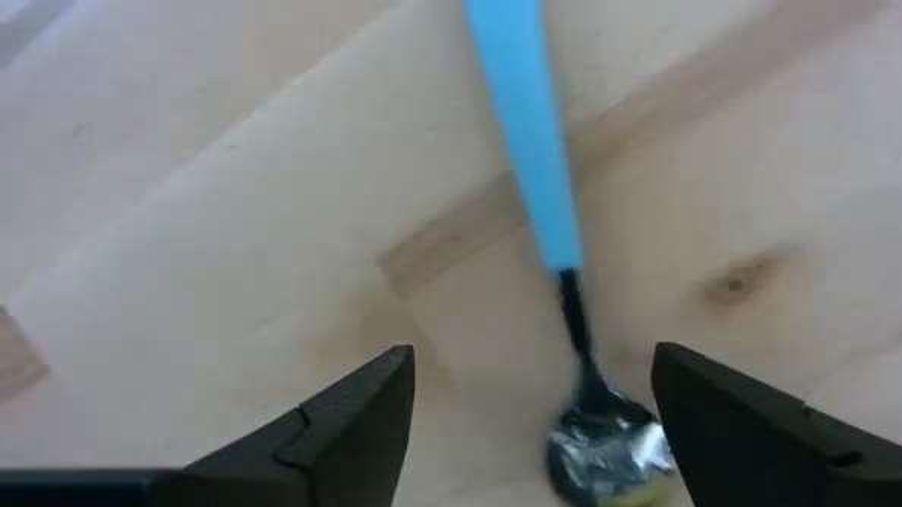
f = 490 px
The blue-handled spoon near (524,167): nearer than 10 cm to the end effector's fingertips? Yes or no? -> Yes.
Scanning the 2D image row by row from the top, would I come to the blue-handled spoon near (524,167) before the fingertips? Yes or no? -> Yes.
